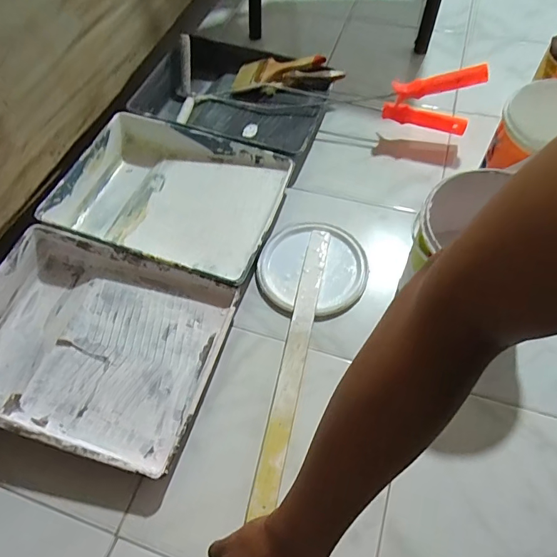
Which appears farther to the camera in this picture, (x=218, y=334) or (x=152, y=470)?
(x=218, y=334)

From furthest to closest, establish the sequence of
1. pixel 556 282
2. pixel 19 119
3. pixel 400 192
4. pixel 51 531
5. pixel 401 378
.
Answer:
1. pixel 400 192
2. pixel 19 119
3. pixel 51 531
4. pixel 401 378
5. pixel 556 282

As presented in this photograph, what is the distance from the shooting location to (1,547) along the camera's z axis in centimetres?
51.0

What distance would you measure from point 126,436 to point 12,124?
0.479m

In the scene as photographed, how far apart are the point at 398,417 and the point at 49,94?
2.320 feet

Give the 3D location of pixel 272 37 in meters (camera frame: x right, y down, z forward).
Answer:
(-0.016, -0.652, 1.135)

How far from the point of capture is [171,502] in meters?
0.516

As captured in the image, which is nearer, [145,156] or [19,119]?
[19,119]

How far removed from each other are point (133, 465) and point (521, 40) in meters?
1.217

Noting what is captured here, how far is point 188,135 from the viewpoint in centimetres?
79.1

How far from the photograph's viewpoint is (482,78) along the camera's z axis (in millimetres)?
724

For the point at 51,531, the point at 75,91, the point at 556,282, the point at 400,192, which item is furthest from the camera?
the point at 400,192

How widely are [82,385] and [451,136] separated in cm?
77.4

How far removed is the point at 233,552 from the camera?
410 mm

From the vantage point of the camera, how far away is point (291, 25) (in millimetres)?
1098

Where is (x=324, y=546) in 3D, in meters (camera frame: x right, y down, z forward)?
(0.039, 0.230, 0.359)

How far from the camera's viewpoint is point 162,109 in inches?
35.91

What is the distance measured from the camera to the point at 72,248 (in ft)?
2.214

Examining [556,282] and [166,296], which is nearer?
[556,282]

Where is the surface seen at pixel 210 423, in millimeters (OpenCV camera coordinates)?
(-91, 194, 562)

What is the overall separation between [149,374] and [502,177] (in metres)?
0.539

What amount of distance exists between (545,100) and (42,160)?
0.786 m

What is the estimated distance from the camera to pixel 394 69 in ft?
3.699
